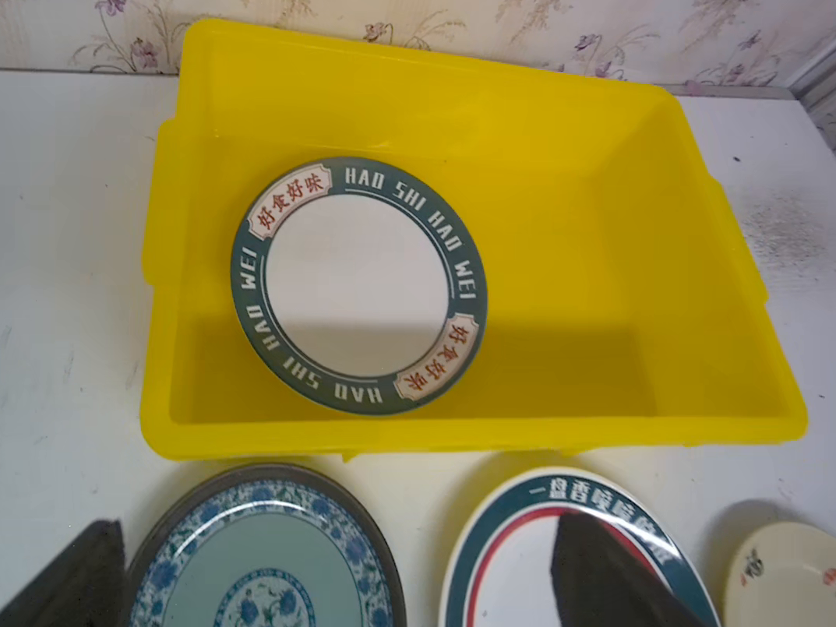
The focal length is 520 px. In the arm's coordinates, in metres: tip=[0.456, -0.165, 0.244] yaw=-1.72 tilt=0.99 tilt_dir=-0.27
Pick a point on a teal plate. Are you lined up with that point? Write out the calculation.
Teal plate: at (269, 609)
Going straight down, the gripper lands at: (266, 559)
Offset right in the image ≈ 0.003 m
Offset up in the image ≈ -0.022 m
Image right, in the arm's axes = (cos(yaw), sin(yaw)) = (cos(-1.72), sin(-1.72)) = (-0.149, -0.989)
Image up, in the arm's axes = (-sin(yaw), cos(yaw)) = (0.989, -0.149)
Move = offset right × image right + offset up × image up = 0.003 × (-0.149, -0.989) + (-0.022) × (0.989, -0.149) = (-0.022, 0.000) m
Target = tip + move = (0.456, -0.165) + (-0.022, 0.000) = (0.434, -0.165) m
Distance to move = √((-0.022)² + 0.000²) = 0.022 m
Lined up (within 0.02 m)? 0.022 ≥ 0.02, so no
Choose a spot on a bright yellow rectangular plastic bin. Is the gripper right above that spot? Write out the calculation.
Bright yellow rectangular plastic bin: at (632, 349)
Going straight down, the gripper lands at: (266, 559)
Offset right in the image ≈ 0.271 m
Offset up in the image ≈ 0.131 m
Image right, in the arm's axes = (cos(yaw), sin(yaw)) = (cos(-1.72), sin(-1.72)) = (-0.149, -0.989)
Image up, in the arm's axes = (-sin(yaw), cos(yaw)) = (0.989, -0.149)
Move = offset right × image right + offset up × image up = 0.271 × (-0.149, -0.989) + 0.131 × (0.989, -0.149) = (0.089, -0.288) m
Target = tip + move = (0.456, -0.165) + (0.089, -0.288) = (0.545, -0.453) m
Distance to move = √(0.089² + (-0.288)²) = 0.301 m
Lined up (within 0.02 m)? 0.301 ≥ 0.02, so no
